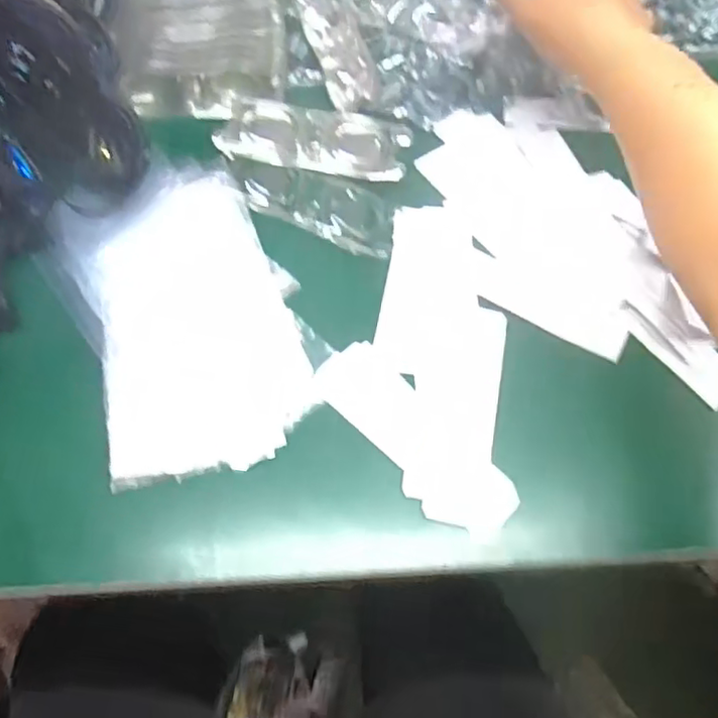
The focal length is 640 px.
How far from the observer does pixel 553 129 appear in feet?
1.714

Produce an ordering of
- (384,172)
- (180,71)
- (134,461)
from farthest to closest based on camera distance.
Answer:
(180,71)
(384,172)
(134,461)

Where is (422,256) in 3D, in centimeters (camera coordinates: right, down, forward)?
(4.5, -7.4, 45.9)

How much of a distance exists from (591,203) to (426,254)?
134 mm

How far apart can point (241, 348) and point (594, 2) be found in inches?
12.66

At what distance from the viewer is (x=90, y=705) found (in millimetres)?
505

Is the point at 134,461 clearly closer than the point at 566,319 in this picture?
Yes

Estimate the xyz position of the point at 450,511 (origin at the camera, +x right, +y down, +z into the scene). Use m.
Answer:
(0.052, 0.088, 0.369)

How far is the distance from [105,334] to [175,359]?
55 mm

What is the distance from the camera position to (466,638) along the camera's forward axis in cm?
58.6

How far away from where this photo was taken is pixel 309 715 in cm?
56.2

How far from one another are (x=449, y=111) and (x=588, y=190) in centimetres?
13.5

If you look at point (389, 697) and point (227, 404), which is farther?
point (389, 697)

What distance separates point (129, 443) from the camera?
1.274 ft

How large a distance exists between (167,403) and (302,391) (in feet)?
0.280

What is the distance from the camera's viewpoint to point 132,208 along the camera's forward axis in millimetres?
484

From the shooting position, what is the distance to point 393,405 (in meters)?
0.401

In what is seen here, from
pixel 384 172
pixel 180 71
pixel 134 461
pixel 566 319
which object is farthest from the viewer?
pixel 180 71

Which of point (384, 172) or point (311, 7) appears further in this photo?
point (311, 7)

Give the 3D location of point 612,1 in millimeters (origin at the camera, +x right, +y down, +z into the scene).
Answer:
(165, -232, 412)

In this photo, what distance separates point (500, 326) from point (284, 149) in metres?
0.229

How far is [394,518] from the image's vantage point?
373 millimetres

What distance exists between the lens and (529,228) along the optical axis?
1.552 feet
